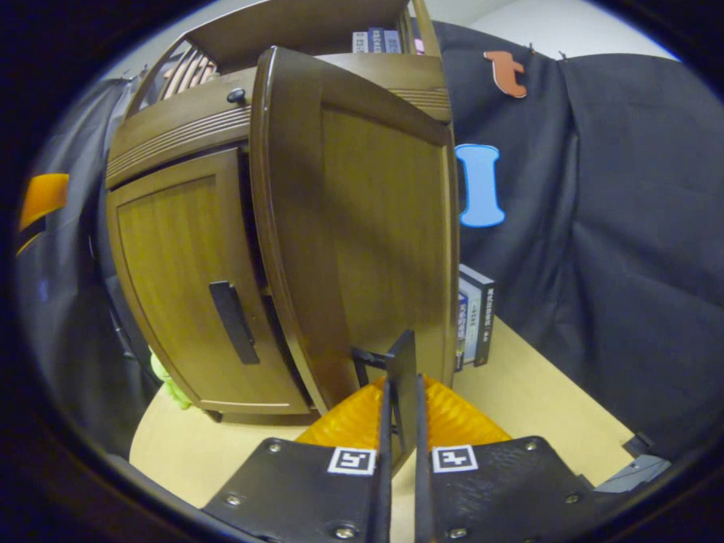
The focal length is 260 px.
Depth estimate for the light bench at (553, 411), please. I need it in cm. That's 34.4 centimetres.
Which is the more faraway one, pixel (251, 270) or pixel (266, 422)? Pixel (266, 422), by depth.
Find the distance between pixel (316, 429) and the camera. I need it in cm. About 8.7 centimetres.
Give an estimate of the distance between the light bench at (553, 411) and pixel (251, 270). I need it in cm. Somewhere around 62.5 centimetres.
Is pixel (464, 291) less than 20 centimetres from the camera? no
From the camera's point of view, is pixel (492, 362) more than 28 centimetres away? yes
